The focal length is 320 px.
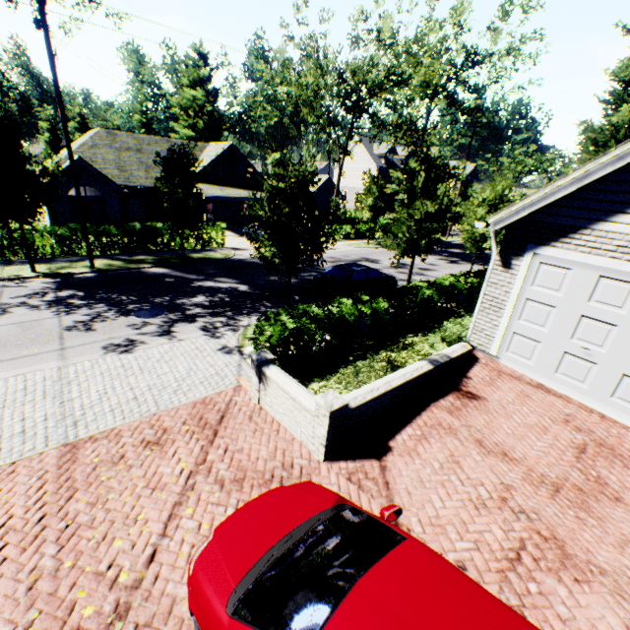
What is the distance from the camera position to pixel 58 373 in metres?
8.51

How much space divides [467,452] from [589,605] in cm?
239

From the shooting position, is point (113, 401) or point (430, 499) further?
point (113, 401)

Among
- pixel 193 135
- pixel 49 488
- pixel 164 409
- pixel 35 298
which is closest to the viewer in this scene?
pixel 49 488

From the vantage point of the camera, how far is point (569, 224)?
6.80 metres

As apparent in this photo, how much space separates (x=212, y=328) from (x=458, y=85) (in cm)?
3775

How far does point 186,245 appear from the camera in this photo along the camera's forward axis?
73.7 ft

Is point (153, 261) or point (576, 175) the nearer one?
point (576, 175)

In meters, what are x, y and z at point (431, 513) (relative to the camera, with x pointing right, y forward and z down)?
(1.76, 4.76, 3.00)

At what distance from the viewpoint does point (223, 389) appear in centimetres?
859

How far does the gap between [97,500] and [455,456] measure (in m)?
6.17

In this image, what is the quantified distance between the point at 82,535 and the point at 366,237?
31.6 metres

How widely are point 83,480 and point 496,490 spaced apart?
7.02 metres

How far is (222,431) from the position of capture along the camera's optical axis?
6875 mm

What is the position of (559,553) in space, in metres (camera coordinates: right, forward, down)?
(3.12, 4.02, 3.05)

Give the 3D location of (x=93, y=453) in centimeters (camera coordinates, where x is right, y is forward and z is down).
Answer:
(-442, 627, 275)

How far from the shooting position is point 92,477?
18.6ft

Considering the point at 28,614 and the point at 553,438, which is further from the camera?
the point at 553,438

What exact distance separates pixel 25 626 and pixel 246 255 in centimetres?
2027

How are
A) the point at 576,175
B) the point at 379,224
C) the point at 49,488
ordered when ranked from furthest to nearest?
the point at 379,224
the point at 576,175
the point at 49,488

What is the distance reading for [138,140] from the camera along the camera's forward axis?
97.3ft

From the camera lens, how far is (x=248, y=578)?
3029 mm

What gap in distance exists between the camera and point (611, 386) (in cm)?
678
